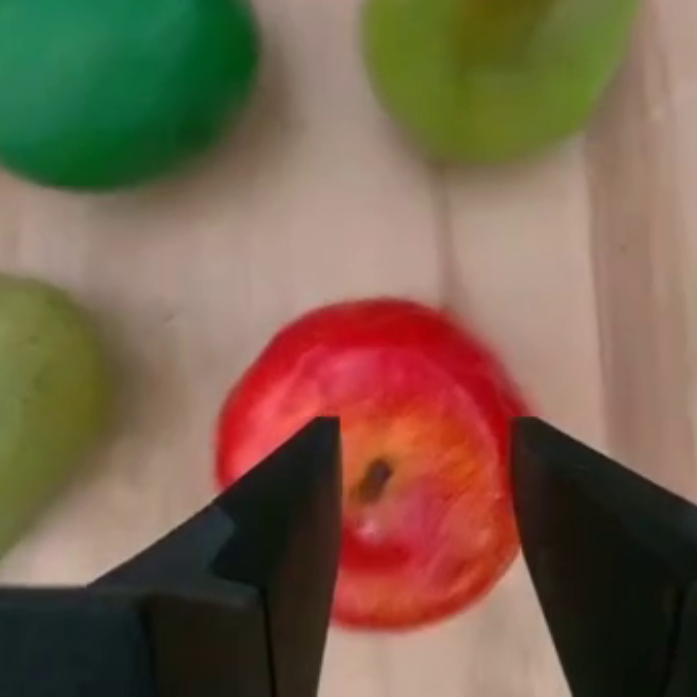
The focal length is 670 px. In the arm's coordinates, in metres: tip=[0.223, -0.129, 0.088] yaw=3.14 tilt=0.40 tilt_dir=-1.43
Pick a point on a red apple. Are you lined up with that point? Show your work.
Red apple: pixel (374, 454)
Spot straight below the gripper: (419, 430)
Gap right in the picture ≈ -0.010 m
Gap up in the picture ≈ -0.005 m
Picture right, in the arm's axes = (cos(yaw), sin(yaw)) = (cos(3.14), sin(3.14)) = (-1.000, 0.002)
Picture up, in the arm's axes = (-sin(yaw), cos(yaw)) = (-0.002, -1.000)
Move = gap right × picture right + gap up × picture up = -0.010 × (-1.000, 0.002) + (-0.005) × (-0.002, -1.000) = (0.010, 0.005) m
New position = tip + move = (0.223, -0.129) + (0.010, 0.005) = (0.233, -0.124) m
Distance to move = √(0.010² + 0.005²) = 0.011 m
Lined up (within 0.02 m)? 0.011 < 0.02, so yes
